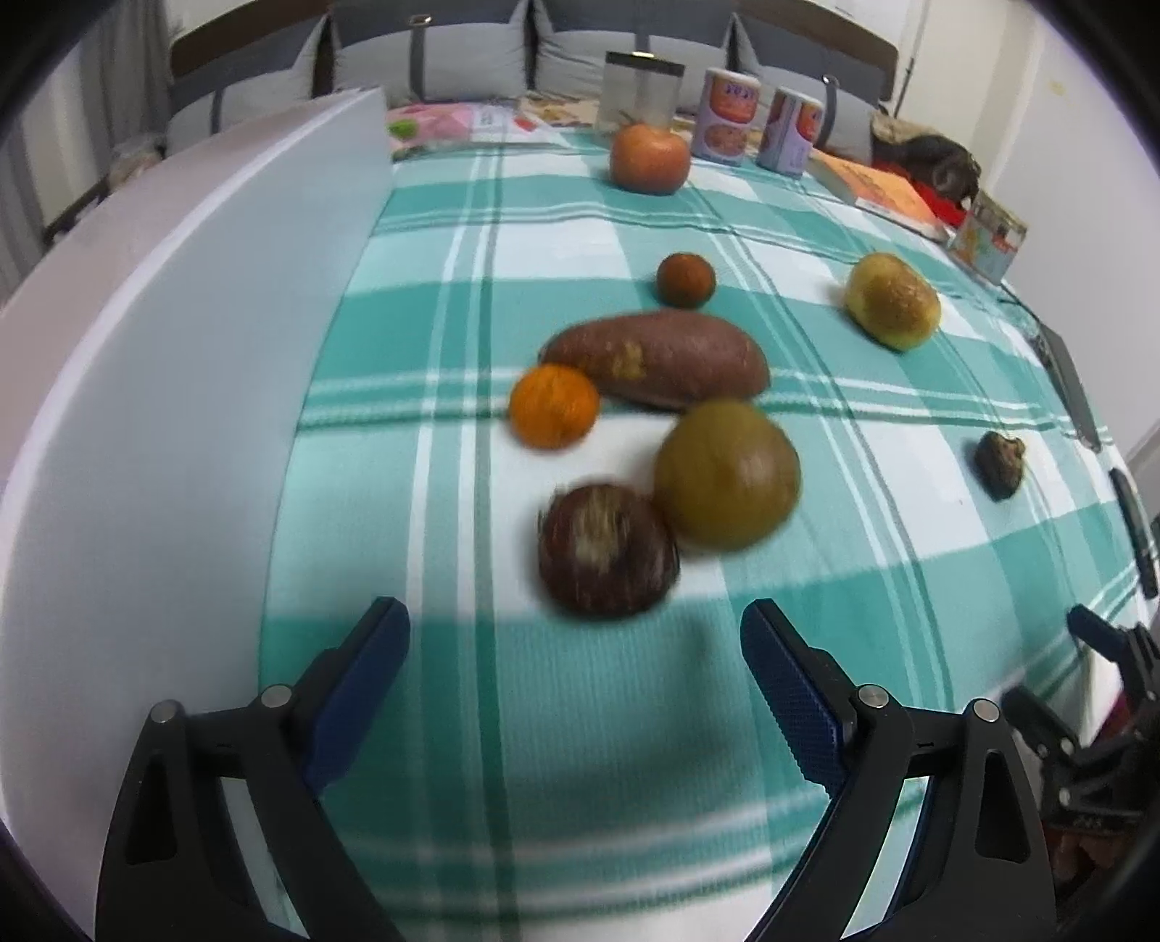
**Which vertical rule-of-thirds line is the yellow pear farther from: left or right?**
left

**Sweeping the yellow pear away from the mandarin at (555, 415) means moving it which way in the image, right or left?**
right

